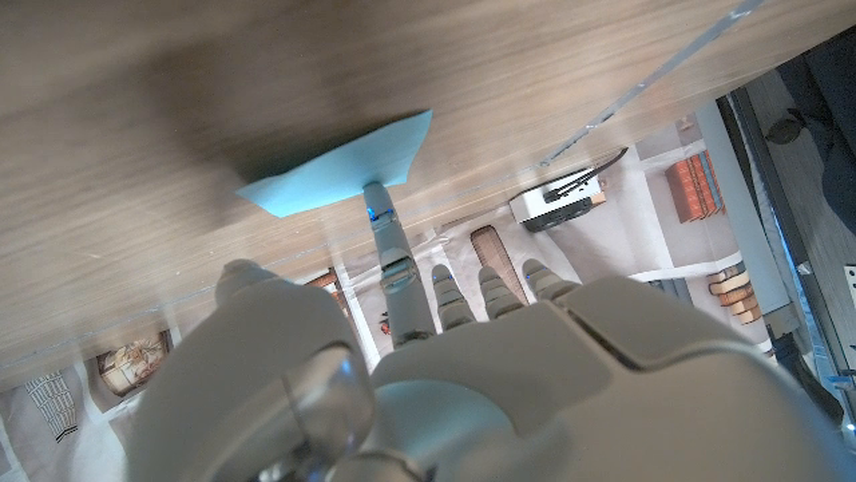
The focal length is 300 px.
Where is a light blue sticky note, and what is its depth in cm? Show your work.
Pixel: (328, 180)
Endpoints: (264, 210), (422, 142)
Apparent span = sqrt((422 - 264)**2 + (210 - 142)**2) = 172 px
Actual span ~ 8.1 cm
Depth = focal length * actual span / apparent span = 300 * 8.1 / 172 = 14.1 cm
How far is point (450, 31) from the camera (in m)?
0.08
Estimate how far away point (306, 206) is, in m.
0.17
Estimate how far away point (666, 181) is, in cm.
55.4
